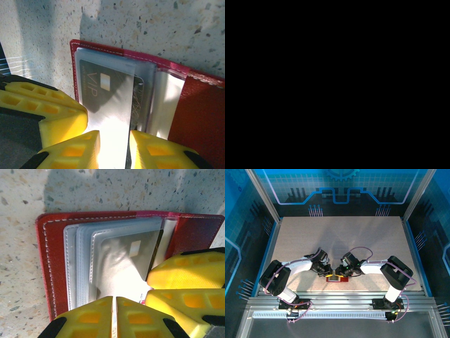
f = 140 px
Question: How far ahead of your fingertips is the credit card at pixel x=105, y=95, counting only the way the gripper faces? [cm]
Answer: 1.9 cm

Question: How much do the fingers need to go left or right to get in line with the credit card at pixel x=105, y=95? [cm]
Answer: left 0.7 cm

